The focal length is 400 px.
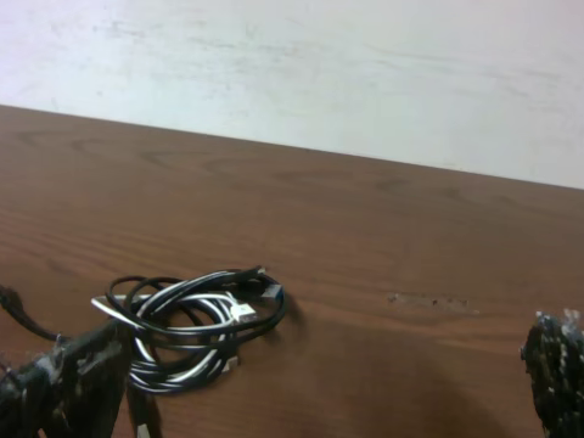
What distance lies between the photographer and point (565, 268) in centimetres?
39.9

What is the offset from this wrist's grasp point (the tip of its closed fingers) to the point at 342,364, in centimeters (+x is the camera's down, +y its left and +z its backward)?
(7.4, -3.1, -19.6)

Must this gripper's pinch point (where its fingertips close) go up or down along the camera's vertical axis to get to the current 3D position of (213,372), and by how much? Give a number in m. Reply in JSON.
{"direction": "down", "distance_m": 0.071}

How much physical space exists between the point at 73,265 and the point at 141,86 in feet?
1.149

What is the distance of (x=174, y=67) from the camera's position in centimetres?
59.4

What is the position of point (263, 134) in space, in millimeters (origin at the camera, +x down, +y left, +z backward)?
(-132, 43, -622)

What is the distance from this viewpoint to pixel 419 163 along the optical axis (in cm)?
59.7

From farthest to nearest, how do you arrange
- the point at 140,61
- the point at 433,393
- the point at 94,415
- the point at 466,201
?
the point at 140,61 > the point at 466,201 > the point at 433,393 > the point at 94,415

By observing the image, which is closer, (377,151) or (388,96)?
(388,96)

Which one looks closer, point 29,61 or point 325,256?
point 325,256

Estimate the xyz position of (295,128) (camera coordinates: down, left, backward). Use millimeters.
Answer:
(-139, -6, -606)

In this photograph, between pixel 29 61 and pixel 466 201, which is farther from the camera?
pixel 29 61

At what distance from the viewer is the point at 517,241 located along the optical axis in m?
0.438

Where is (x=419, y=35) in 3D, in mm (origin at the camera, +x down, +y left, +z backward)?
(-241, -168, -504)

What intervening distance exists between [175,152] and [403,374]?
451 millimetres

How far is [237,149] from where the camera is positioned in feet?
2.036

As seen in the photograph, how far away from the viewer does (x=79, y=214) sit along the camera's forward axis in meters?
0.445

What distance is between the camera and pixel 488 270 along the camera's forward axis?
0.392 meters

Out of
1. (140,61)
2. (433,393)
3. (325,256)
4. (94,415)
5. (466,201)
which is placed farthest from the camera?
(140,61)

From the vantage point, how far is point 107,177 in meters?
0.521

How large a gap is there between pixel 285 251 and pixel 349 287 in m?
0.080

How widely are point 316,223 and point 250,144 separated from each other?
24.4 cm

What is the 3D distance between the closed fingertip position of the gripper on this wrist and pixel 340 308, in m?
0.252

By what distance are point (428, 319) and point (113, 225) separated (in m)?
0.331

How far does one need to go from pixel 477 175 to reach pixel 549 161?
102 millimetres

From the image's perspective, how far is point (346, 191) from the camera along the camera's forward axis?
522 millimetres

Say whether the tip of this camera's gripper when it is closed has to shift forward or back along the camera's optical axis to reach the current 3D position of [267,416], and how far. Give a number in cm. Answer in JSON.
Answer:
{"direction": "forward", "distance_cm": 16.2}
